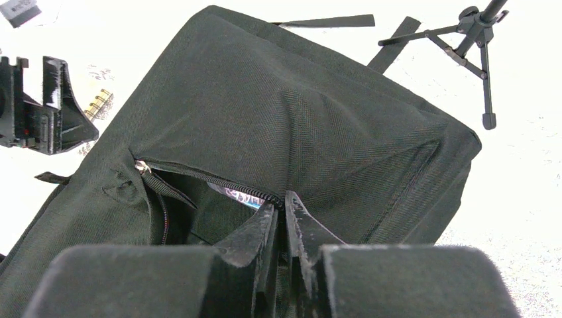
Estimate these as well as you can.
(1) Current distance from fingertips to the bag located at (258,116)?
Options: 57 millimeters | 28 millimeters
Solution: 57 millimeters
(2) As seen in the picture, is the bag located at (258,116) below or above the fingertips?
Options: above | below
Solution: above
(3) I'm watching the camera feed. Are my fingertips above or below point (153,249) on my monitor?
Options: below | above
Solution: above
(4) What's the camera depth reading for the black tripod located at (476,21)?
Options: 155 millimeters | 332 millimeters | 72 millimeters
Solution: 332 millimeters
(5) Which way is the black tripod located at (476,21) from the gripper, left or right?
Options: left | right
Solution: right
